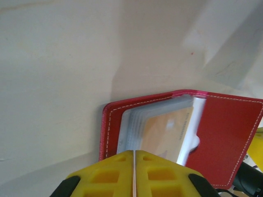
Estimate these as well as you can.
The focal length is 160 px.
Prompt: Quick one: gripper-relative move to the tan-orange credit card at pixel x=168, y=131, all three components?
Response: 2.3 centimetres right, 0.4 centimetres up and 2.0 centimetres forward

